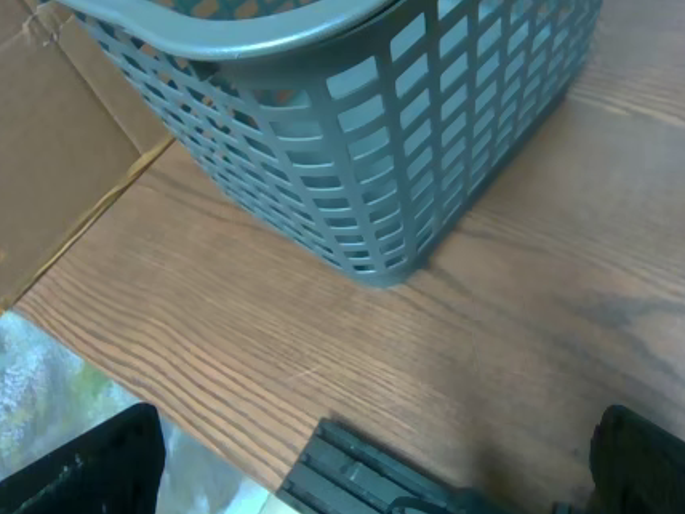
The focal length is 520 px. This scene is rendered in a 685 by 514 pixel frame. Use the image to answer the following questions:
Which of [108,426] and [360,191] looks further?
[360,191]

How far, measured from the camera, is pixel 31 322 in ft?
1.725

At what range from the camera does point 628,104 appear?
48.7cm

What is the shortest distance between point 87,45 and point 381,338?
0.389 m

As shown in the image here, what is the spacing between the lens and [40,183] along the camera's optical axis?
1.702 feet

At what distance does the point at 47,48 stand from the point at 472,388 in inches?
18.44

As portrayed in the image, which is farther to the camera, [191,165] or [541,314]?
[191,165]

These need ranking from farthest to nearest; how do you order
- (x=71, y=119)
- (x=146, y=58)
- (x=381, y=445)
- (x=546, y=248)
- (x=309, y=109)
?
(x=71, y=119)
(x=546, y=248)
(x=381, y=445)
(x=146, y=58)
(x=309, y=109)

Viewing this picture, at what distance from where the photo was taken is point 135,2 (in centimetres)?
22.3

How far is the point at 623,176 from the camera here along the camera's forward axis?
444 millimetres

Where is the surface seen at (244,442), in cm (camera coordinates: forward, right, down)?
(40.2, -7.4, 14.2)

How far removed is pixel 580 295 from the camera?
1.301 ft

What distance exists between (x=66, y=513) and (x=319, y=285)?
391mm

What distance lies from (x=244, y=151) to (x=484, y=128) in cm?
17.1

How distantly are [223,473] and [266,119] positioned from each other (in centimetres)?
28.2

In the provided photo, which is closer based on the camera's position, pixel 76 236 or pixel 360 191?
pixel 360 191

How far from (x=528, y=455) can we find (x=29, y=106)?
511 millimetres

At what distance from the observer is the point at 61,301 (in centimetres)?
52.8

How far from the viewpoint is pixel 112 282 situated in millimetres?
524

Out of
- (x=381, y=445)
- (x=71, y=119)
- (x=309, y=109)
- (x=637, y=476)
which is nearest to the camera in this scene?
(x=637, y=476)

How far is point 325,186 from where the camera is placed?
326 mm

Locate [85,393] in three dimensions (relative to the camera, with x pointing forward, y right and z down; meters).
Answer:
(0.627, -0.300, 0.160)

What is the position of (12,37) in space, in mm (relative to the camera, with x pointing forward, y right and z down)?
(451, -280, -186)
